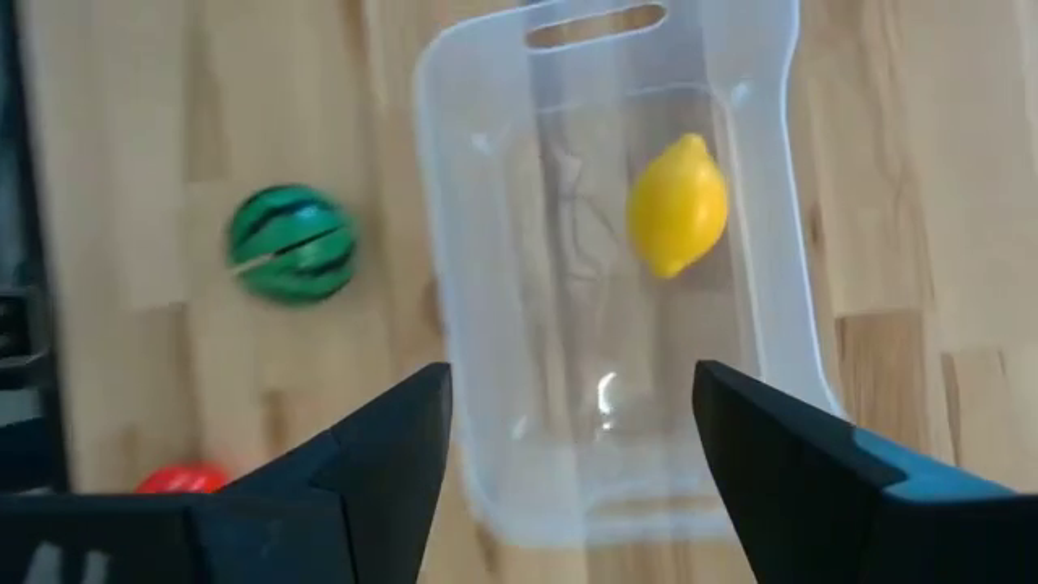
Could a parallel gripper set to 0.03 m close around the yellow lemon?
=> no
